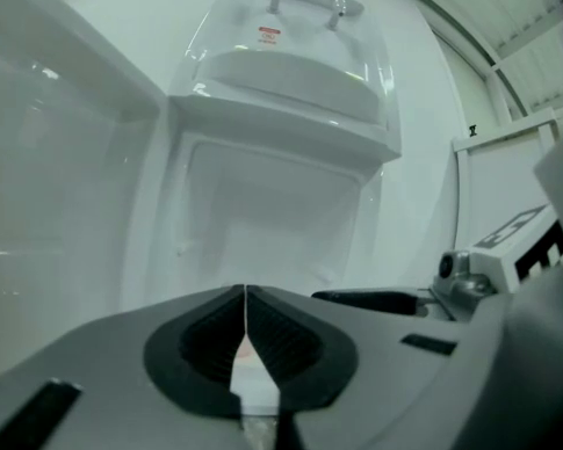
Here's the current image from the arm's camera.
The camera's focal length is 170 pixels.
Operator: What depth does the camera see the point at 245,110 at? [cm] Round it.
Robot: 15 centimetres from the camera.
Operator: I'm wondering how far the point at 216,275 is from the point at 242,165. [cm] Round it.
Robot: 23 centimetres
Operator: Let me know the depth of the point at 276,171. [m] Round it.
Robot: About 0.34 metres from the camera.
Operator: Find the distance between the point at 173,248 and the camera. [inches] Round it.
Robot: About 7 inches.
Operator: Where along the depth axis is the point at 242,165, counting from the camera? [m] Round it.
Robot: Estimated at 0.31 metres.
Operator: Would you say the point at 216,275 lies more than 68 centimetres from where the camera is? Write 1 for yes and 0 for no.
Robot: 0
